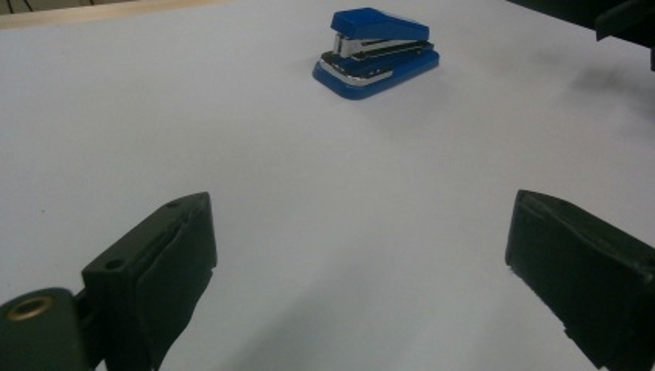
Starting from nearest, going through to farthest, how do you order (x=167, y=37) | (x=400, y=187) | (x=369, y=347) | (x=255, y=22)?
(x=369, y=347) < (x=400, y=187) < (x=167, y=37) < (x=255, y=22)

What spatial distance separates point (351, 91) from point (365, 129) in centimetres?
4.1

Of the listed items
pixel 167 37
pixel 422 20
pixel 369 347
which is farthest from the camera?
pixel 422 20

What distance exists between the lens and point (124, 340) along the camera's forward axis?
6.2cm

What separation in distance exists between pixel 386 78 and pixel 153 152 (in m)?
0.194

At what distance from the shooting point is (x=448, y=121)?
0.274 meters

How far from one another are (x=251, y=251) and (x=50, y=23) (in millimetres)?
305

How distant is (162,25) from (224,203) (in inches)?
9.45

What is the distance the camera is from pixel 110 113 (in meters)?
0.226

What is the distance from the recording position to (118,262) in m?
0.061

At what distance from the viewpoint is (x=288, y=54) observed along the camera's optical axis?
31.7 cm

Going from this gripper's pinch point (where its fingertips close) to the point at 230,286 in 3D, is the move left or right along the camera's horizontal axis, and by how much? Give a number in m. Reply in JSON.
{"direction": "left", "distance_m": 0.054}

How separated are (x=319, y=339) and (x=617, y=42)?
0.585 meters

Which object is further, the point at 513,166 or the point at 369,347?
the point at 513,166

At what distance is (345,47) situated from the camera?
266 mm

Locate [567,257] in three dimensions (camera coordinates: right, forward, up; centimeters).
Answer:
(5.3, 7.3, -1.6)

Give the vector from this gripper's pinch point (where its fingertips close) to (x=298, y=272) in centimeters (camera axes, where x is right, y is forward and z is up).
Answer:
(-2.4, 5.0, -3.5)

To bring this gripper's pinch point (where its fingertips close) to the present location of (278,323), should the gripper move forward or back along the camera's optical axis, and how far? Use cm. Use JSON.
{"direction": "forward", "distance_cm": 3.2}

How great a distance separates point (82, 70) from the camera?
0.257 meters

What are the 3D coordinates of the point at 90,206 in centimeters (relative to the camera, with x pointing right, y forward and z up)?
(-12.4, 17.4, -1.1)

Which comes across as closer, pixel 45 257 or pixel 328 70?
pixel 45 257

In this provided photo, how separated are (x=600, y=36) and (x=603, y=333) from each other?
1.316 feet

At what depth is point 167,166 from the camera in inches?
7.89

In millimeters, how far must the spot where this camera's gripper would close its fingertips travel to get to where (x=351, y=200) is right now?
87

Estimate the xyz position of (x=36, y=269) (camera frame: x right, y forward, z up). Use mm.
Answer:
(-130, 148, -37)

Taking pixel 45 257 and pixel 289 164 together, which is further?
pixel 289 164

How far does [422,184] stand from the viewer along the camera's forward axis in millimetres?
218
